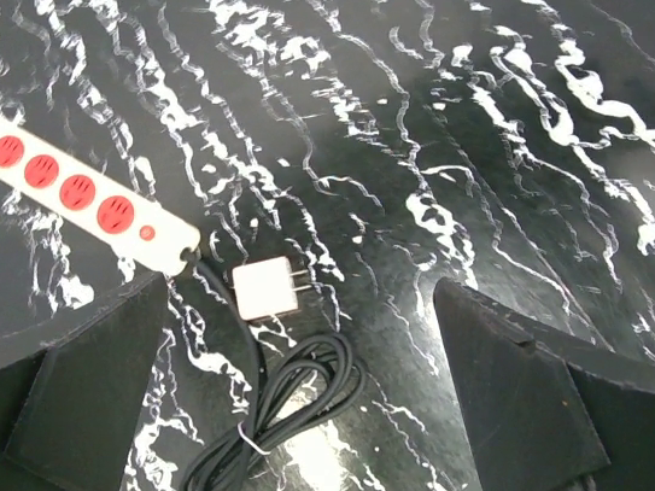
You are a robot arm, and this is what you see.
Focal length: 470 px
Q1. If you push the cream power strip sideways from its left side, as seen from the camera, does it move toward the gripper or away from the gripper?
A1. toward the gripper

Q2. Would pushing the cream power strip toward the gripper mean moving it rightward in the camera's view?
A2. yes

